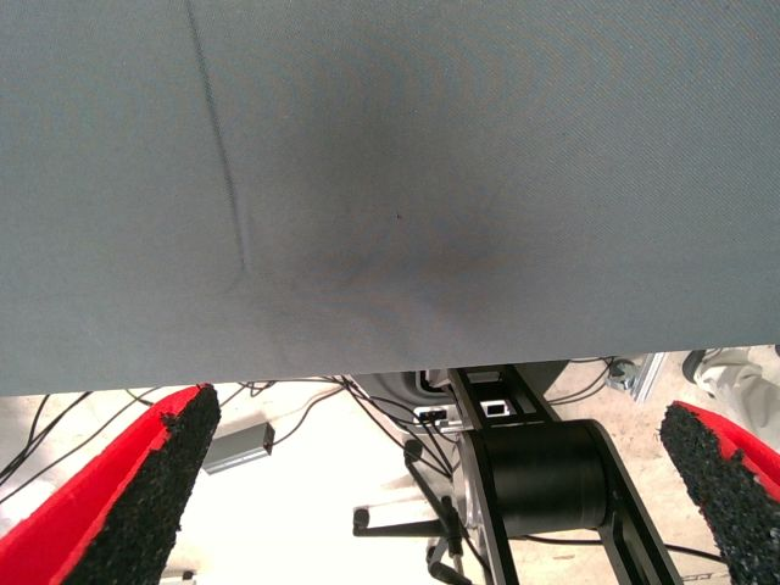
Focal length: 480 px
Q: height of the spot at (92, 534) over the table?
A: 152 mm
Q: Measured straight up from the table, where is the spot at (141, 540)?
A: 148 mm
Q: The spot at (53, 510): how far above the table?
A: 150 mm
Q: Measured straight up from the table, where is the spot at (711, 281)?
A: 0 mm
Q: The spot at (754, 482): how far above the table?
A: 149 mm
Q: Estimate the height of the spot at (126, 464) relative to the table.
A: 141 mm
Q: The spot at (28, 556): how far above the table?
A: 155 mm
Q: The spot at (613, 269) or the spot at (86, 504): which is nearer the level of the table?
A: The spot at (613, 269)
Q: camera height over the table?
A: 193 mm
